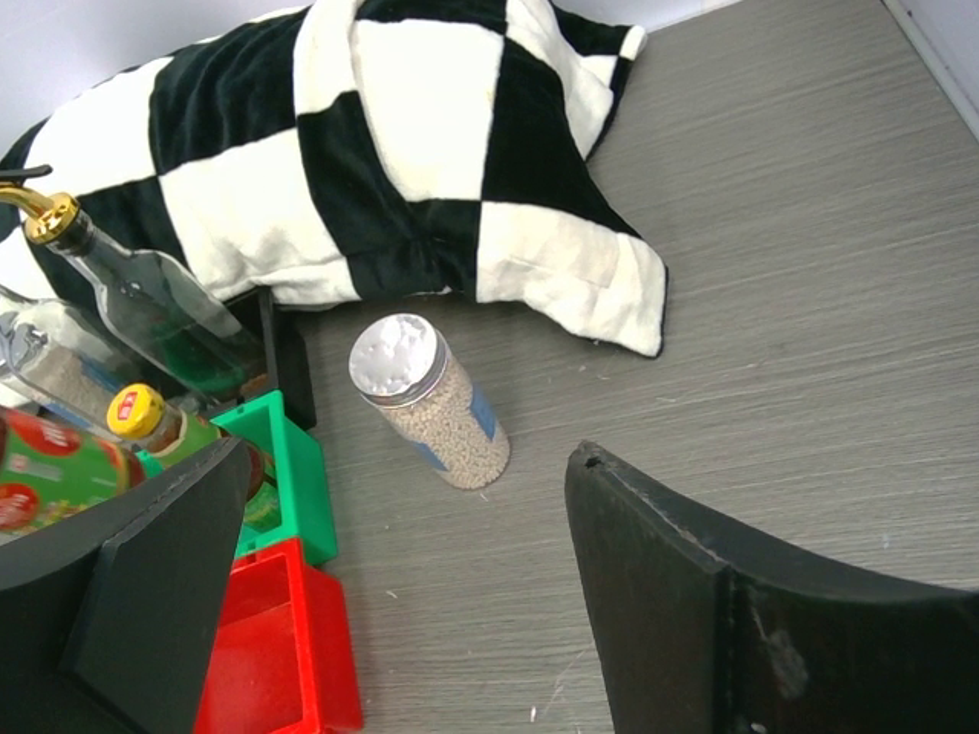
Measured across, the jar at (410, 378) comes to 55 millimeters.
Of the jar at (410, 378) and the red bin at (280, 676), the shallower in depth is the jar.
